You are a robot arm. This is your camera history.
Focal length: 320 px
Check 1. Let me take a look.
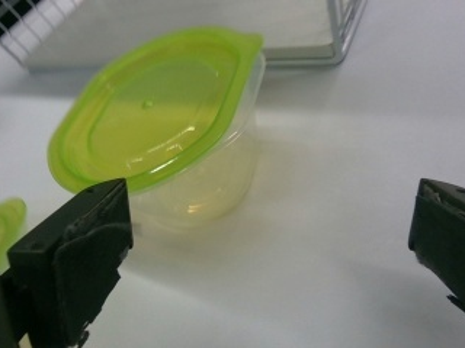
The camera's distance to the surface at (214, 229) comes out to 169 mm.
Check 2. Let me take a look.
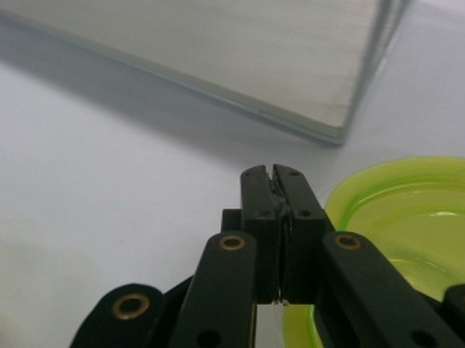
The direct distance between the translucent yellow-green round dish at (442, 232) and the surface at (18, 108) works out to 285 mm.
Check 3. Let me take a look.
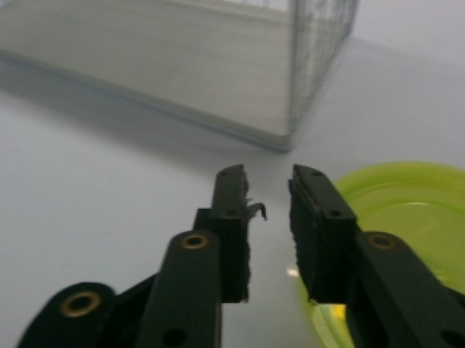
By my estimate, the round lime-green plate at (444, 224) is 187 mm from the camera.
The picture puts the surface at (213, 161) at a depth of 235 mm.
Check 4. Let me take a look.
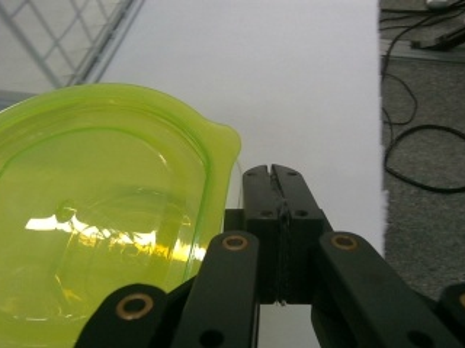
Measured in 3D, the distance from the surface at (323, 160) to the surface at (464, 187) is 876 mm.
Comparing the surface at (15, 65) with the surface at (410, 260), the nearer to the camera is the surface at (15, 65).
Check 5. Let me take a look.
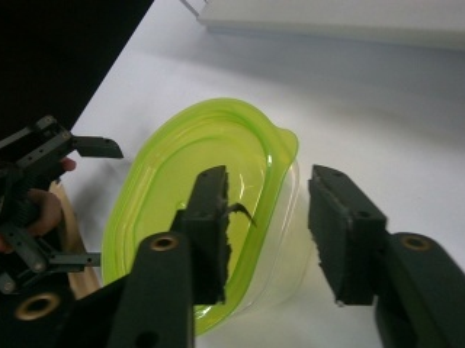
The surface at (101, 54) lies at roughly 1114 mm from the camera.
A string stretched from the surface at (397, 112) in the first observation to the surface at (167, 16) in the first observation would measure 236 mm.
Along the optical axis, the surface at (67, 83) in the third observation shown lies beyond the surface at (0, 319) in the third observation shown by 118 mm.
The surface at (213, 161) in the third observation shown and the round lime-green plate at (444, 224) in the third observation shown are 156 mm apart.
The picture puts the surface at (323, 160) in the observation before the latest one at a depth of 174 mm.
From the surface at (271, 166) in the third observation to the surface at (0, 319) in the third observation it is 192 mm.
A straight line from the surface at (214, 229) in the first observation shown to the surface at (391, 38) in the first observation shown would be 163 mm long.
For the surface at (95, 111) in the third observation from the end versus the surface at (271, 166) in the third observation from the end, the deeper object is the surface at (95, 111) in the third observation from the end.
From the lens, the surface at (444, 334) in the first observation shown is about 108 mm away.
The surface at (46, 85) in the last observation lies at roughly 1055 mm from the camera.
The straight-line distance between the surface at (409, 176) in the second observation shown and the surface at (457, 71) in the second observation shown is 102 mm.
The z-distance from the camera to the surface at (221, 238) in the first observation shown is 164 mm.
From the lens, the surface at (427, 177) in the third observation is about 200 mm away.
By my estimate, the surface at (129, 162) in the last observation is 314 mm from the camera.
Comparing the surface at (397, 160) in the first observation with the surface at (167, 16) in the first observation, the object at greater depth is the surface at (167, 16) in the first observation.
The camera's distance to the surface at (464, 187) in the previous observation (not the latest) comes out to 831 mm.
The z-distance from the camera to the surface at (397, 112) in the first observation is 164 mm.
